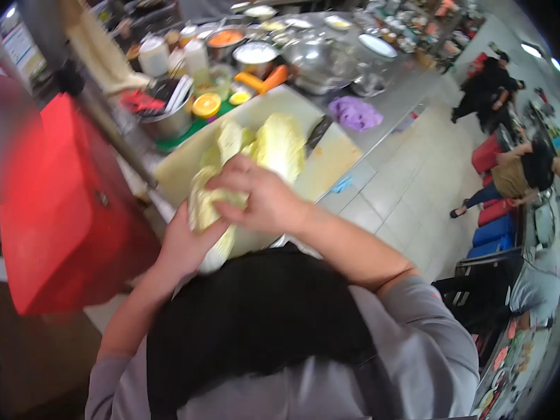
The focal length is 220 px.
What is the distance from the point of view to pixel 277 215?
0.903ft

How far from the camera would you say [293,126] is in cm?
47.2

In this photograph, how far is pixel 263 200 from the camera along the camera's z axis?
267mm

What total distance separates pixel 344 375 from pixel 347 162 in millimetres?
594

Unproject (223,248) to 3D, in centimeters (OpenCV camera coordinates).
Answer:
(-9.0, 6.2, 33.3)

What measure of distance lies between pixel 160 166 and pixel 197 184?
0.27m

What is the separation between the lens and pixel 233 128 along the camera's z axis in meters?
0.46

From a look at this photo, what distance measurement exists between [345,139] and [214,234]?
51.6 cm

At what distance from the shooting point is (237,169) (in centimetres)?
28.6

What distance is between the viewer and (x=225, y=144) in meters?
0.44

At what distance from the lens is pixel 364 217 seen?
1.44 meters

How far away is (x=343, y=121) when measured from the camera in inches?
24.84

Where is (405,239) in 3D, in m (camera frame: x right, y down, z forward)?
(0.971, 0.217, 1.449)

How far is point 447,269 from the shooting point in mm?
1446

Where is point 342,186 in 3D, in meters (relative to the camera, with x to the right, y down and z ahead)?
(0.344, -0.131, 1.141)
